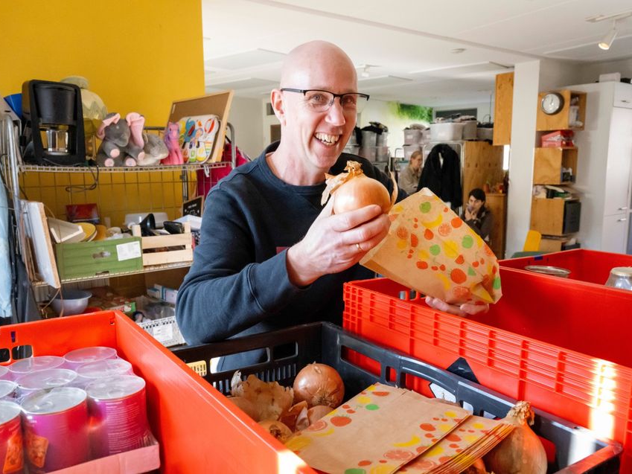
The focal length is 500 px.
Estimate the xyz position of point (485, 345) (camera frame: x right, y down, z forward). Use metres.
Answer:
(0.27, 0.18, 0.80)

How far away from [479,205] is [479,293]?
554cm

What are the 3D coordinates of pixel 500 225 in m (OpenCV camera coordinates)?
(2.50, -0.16, 6.72)

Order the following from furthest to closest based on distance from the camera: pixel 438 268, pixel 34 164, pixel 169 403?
1. pixel 34 164
2. pixel 438 268
3. pixel 169 403

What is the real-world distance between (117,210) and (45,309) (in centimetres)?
86

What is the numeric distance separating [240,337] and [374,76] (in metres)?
7.19

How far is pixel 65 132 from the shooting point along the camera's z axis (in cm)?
243

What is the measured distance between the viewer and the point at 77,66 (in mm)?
3093

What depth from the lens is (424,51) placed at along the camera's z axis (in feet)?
19.0

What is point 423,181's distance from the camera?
24.6 feet

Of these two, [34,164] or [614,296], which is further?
[34,164]

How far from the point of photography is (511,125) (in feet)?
21.2

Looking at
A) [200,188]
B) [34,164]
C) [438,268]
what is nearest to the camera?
[438,268]

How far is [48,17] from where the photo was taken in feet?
9.73

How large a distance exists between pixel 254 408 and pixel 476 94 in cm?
1006

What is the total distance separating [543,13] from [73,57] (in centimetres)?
364

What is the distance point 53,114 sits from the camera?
2289mm

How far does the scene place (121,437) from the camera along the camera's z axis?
0.80 m

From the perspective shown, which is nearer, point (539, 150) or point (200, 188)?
point (200, 188)

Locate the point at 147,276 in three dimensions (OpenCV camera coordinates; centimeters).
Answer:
(-112, 26, 333)

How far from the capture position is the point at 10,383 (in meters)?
0.87

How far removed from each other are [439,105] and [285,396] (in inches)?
460

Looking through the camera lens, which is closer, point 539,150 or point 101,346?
point 101,346
